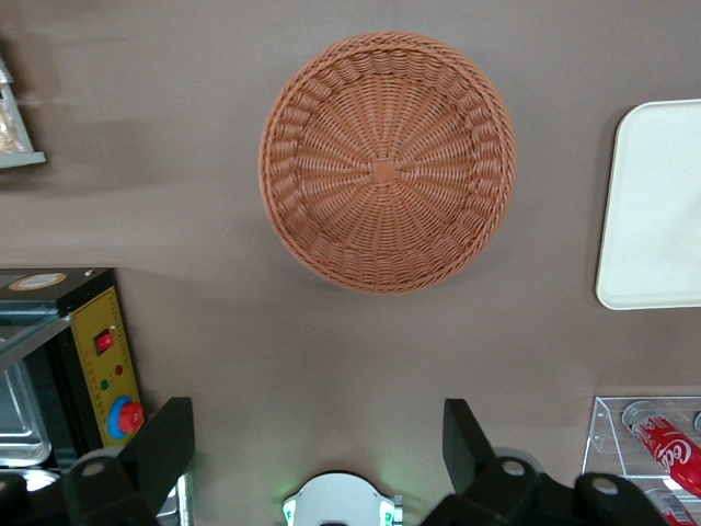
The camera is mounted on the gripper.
(1) What's the range from the camera to pixel column 447, row 476, in cm? Just the number.
Solution: 69.7
(2) What's the range from the camera to pixel column 103, row 389, in cm? Just the number.
Solution: 57.0
(3) What's the range from the camera to pixel column 675, row 258, in cm? Just the number.
Solution: 56.0
(4) What's the range from the camera to pixel column 543, row 219, in cm? Just the number.
Solution: 55.0
